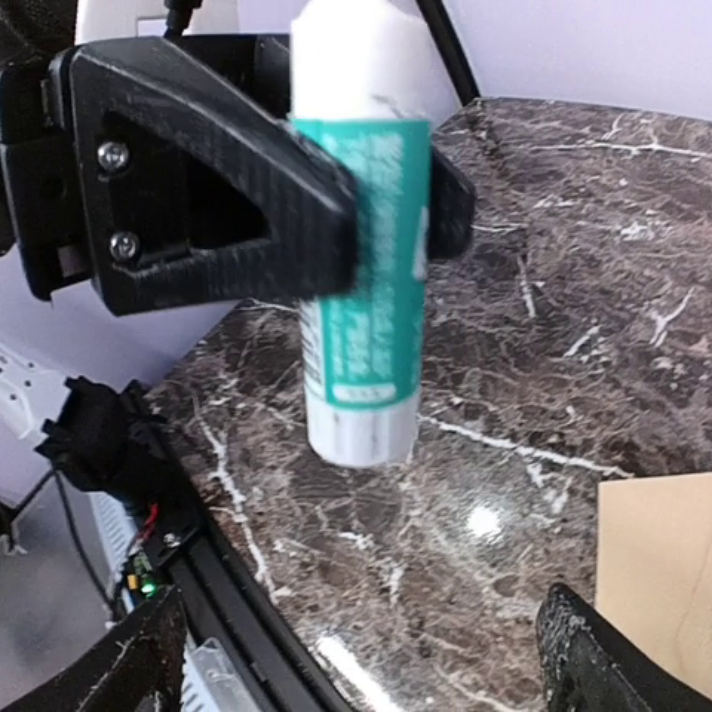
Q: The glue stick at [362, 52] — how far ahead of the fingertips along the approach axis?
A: 0.6 in
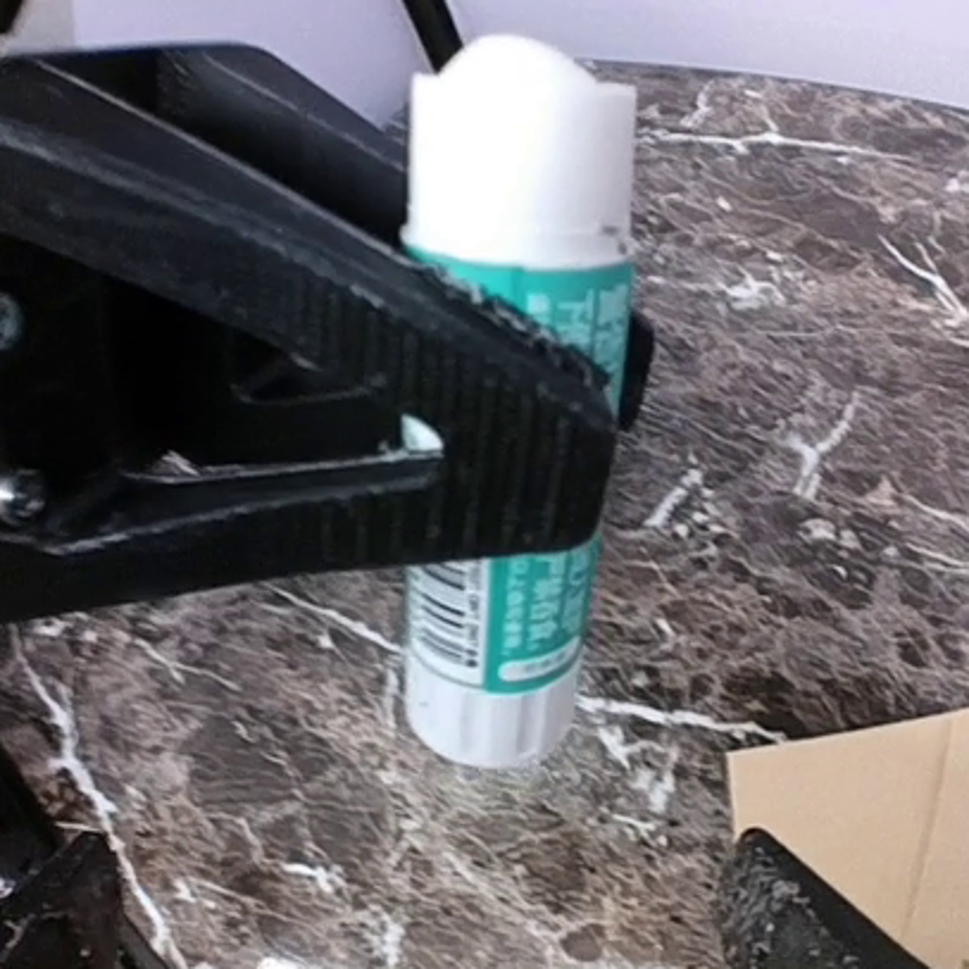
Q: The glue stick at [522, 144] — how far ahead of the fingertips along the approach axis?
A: 0.4 in
